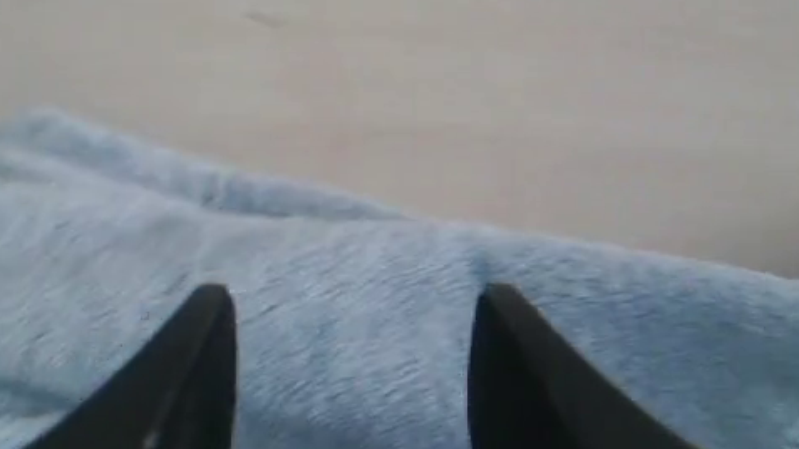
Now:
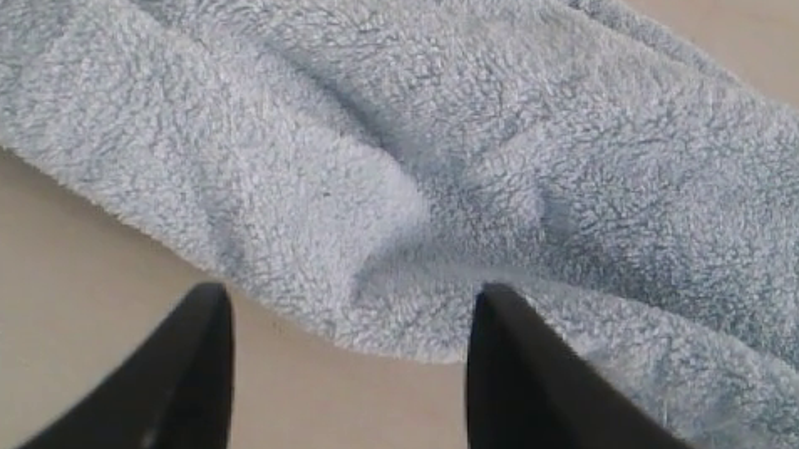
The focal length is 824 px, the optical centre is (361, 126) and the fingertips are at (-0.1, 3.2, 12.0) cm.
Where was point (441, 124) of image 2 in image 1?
[78, 372]
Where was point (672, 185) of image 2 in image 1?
[317, 335]
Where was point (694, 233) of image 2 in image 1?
[358, 370]
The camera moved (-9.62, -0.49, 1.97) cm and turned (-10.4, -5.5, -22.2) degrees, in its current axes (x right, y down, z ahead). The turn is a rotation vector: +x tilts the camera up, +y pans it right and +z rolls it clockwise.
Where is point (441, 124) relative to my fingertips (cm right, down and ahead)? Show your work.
In image 1: (78, 372)
Lens distortion: small
Without the rotation = (78, 372) rotated by (10.4, 5.5, 22.2) degrees = (128, 112)
Parallax in x = 128 - 441 = -313 px
Pixels from centre = 128 - 361 = -233 px
Depth = (focal length * move right - pixels from centre * move ahead) / parallax = (824 * (-9.62) - (-233) * 1.97) / (-313) = (-7926.88 - (-459.01)) / (-313) = -7467.87 / (-313) = 23.9 cm
Right of the camera = (x - centre x) * depth / focal length = (441 - 361) * 23.9 / 824 = 2.3 cm
Down from the camera = (y - centre y) * depth / focal length = (124 - 126) * 23.9 / 824 = -0.1 cm
From the fingertips = (right, down, depth) - fingertips = (2.3, -0.1, 23.9) - (-0.1, 3.2, 12.0) = (2.4, -3.3, 11.9) cm
Would the fingertips close on that exact spot? no
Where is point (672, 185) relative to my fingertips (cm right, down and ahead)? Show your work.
In image 1: (317, 335)
Lens distortion: small
Without the rotation = (317, 335) rotated by (10.4, 5.5, 22.2) degrees = (349, 168)
Parallax in x = 349 - 672 = -323 px
Pixels from centre = 349 - 361 = -12 px
Depth = (focal length * move right - pixels from centre * move ahead) / parallax = (824 * (-9.62) - (-12) * 1.97) / (-323) = (-7926.88 - (-23.64)) / (-323) = -7903.24 / (-323) = 24.5 cm
Right of the camera = (x - centre x) * depth / focal length = (672 - 361) * 24.5 / 824 = 9.2 cm
Down from the camera = (y - centre y) * depth / focal length = (185 - 126) * 24.5 / 824 = 1.8 cm
From the fingertips = (right, down, depth) - fingertips = (9.2, 1.8, 24.5) - (-0.1, 3.2, 12.0) = (9.3, -1.4, 12.5) cm
Would the fingertips close on that exact spot? no
